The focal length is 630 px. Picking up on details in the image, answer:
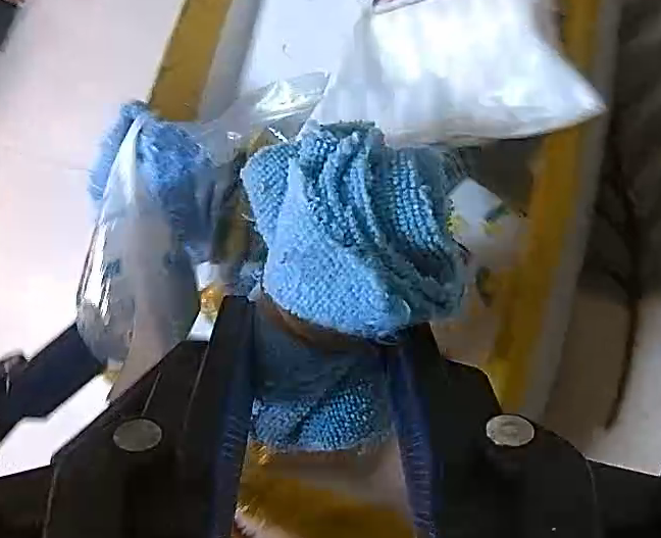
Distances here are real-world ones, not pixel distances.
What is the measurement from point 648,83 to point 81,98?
1588 millimetres

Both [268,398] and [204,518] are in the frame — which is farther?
[268,398]

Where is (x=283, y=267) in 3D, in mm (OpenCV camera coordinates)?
(-8, 0, 109)

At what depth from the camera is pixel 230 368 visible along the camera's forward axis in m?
0.10

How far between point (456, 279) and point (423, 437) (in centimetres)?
3.4

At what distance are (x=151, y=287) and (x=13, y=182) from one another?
1871mm

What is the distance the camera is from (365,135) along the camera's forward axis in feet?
0.35

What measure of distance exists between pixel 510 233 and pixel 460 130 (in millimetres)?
25

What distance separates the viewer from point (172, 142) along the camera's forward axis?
0.532 feet

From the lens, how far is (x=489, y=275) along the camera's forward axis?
0.452ft

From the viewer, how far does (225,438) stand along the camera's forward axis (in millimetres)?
87

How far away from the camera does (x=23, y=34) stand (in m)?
2.02

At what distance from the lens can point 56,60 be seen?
171.8 centimetres

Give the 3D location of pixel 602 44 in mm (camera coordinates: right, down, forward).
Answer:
(71, -55, 144)

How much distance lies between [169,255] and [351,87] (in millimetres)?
63

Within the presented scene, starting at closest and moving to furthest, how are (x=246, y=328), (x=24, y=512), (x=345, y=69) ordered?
1. (x=24, y=512)
2. (x=246, y=328)
3. (x=345, y=69)

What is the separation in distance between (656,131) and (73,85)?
1691 millimetres

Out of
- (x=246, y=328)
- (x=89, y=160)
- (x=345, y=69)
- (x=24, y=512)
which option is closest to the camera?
(x=24, y=512)

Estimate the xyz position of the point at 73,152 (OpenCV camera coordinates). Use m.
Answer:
(-0.646, -0.275, 1.471)

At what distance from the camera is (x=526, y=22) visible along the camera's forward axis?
118 mm

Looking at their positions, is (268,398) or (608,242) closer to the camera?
(268,398)

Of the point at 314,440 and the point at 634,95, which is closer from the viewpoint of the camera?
the point at 314,440

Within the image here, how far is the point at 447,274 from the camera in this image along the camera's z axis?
0.354ft
